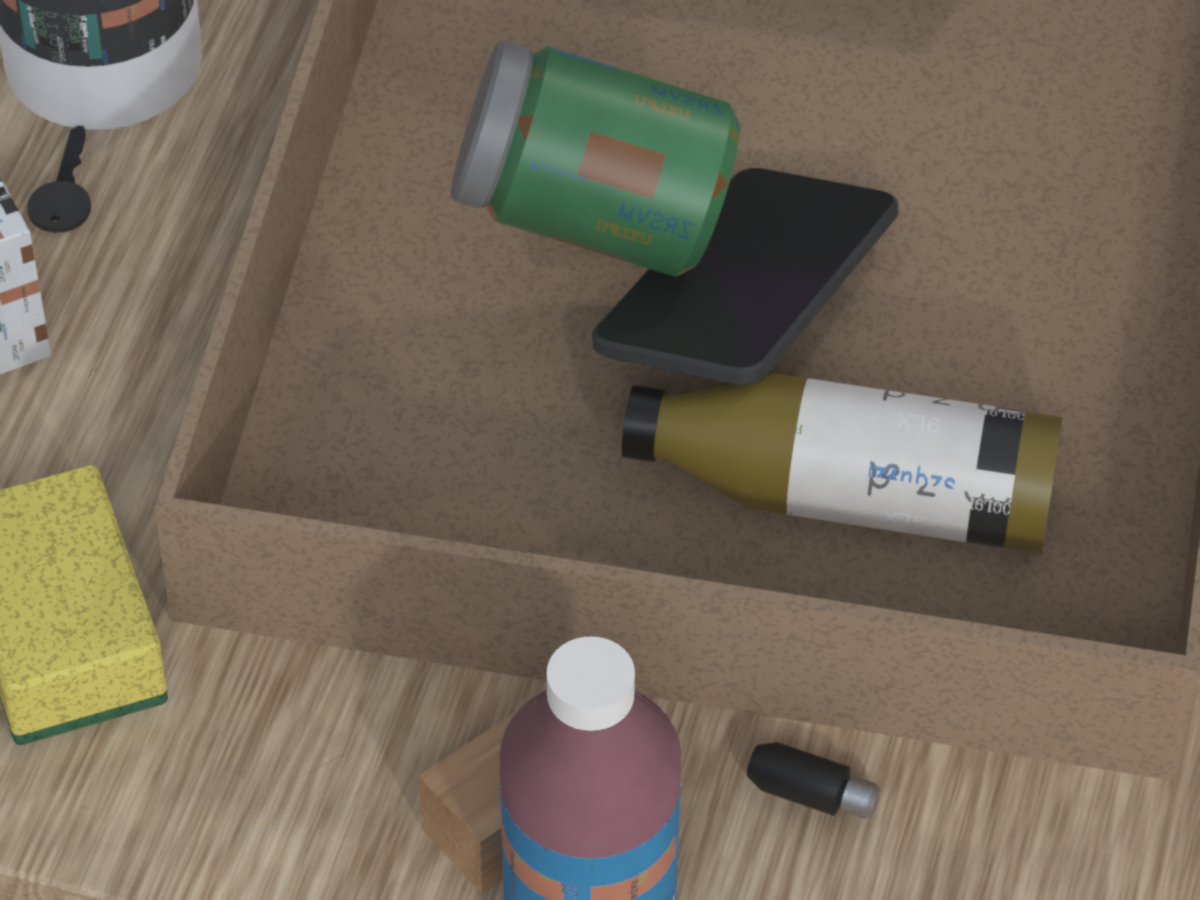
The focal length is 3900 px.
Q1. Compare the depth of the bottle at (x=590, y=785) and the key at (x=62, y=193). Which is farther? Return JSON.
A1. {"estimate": "key"}

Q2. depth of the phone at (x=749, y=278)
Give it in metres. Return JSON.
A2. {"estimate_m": 1.61}

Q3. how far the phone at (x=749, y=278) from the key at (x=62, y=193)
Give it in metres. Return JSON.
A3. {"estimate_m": 0.31}

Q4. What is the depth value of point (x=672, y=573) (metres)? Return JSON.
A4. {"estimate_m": 1.56}

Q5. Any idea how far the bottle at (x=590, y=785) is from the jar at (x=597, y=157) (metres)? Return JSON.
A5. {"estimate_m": 0.31}

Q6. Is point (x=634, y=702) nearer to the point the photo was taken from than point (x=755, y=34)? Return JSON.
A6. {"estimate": true}

